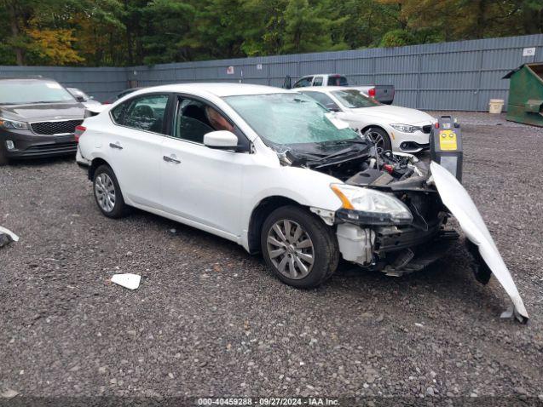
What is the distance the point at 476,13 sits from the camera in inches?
893

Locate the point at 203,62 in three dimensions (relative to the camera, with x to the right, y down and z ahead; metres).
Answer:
(-4.18, -8.64, 28.89)

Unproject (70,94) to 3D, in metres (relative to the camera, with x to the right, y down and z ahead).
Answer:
(-4.74, -2.58, 11.11)

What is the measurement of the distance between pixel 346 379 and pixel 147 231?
340 centimetres

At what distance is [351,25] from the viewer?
36807 mm

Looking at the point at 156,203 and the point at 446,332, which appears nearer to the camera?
the point at 446,332

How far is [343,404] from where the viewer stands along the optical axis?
274 centimetres

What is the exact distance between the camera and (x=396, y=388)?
2865mm

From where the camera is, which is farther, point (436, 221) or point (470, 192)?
point (470, 192)

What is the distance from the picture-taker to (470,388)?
285 cm

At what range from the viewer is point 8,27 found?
30.6 m

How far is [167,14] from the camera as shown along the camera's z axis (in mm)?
33320

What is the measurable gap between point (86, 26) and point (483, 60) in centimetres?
2959

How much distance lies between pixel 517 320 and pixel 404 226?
1.07 meters

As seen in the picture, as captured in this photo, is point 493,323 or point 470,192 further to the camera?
point 470,192

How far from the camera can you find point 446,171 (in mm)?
4342

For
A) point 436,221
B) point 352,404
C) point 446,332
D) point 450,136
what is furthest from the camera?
point 450,136

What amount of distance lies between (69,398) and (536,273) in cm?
401

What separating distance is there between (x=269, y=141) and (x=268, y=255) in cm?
103

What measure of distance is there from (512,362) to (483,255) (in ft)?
2.63

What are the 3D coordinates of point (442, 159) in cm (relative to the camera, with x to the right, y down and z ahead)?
(226, -58, 621)

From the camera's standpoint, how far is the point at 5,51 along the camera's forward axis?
109ft

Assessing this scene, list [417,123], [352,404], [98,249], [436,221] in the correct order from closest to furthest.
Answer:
1. [352,404]
2. [436,221]
3. [98,249]
4. [417,123]
